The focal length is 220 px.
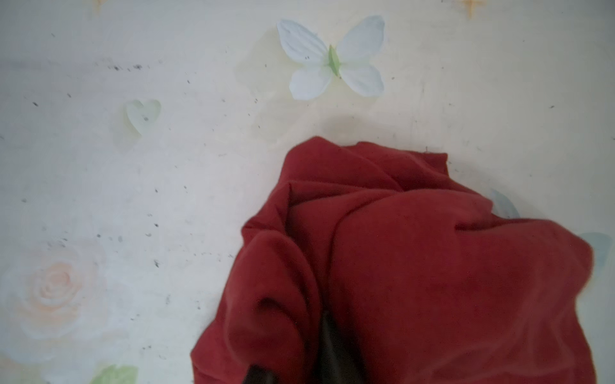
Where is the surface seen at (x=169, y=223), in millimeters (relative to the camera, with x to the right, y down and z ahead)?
(-118, 18, 191)

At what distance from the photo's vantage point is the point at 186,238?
0.19 metres

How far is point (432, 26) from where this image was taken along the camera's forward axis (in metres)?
0.21

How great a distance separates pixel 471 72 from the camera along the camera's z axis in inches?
8.04

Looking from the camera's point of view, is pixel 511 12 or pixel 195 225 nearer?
pixel 195 225

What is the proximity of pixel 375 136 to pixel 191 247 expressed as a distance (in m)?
0.19

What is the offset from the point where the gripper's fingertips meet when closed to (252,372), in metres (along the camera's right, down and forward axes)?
(-0.013, -0.005, -0.033)

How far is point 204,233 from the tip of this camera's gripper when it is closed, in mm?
130

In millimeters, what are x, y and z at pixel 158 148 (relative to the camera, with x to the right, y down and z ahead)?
(-134, -47, 201)

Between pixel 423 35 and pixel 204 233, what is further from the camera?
pixel 423 35

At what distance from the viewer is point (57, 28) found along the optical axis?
0.22 m

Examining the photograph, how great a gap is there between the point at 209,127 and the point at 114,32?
14.2cm

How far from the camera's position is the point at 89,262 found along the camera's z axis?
18.8 centimetres

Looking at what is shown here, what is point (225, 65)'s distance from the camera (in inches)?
8.34

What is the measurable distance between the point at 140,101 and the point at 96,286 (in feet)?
0.53

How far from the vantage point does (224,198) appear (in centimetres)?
19.3

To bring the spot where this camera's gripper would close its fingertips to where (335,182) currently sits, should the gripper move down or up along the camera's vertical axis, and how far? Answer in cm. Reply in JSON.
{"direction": "up", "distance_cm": 6.2}

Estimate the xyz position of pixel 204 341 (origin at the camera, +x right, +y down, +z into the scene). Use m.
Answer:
(-0.076, 0.101, 0.167)

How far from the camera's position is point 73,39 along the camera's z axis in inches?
8.66

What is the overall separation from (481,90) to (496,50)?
0.141 feet

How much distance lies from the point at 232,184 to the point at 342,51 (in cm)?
16.2

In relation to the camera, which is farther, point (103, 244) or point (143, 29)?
point (143, 29)

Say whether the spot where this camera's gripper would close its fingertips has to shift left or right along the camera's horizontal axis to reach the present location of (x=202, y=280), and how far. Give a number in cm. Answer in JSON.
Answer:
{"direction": "left", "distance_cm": 8.4}

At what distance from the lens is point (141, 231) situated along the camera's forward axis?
0.19m

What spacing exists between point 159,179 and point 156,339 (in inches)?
5.02
